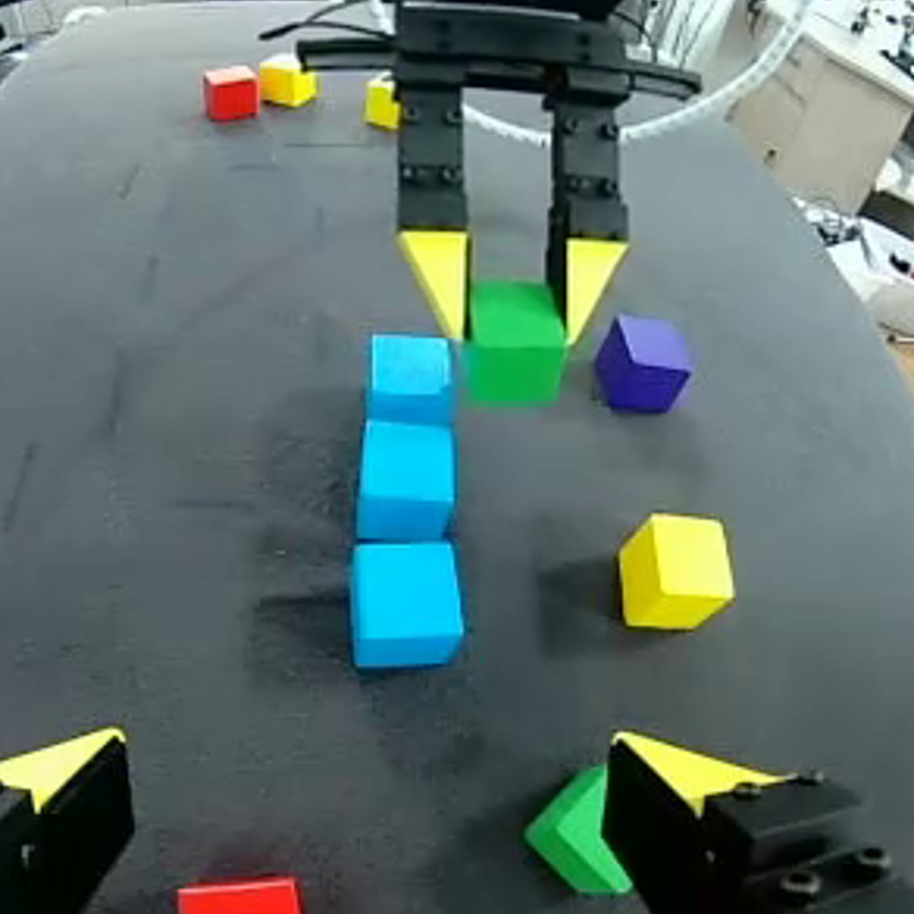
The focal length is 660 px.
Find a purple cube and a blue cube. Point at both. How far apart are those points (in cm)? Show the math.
Purple cube: at (643, 364), depth ~ 25.4 cm
Blue cube: at (402, 590), depth ~ 19.4 cm
Difference across the image ~ 13.4 cm
Depth difference = 25.4 - 19.4 = 6.0 cm
Straight-line distance = sqrt(difference across the image**2 + depth difference**2) = sqrt(13.4**2 + 6.0**2) = 14.7 cm
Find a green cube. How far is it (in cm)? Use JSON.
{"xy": [518, 330], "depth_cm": 19.7}
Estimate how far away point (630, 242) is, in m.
0.352
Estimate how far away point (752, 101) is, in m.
1.514
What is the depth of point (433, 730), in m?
0.201
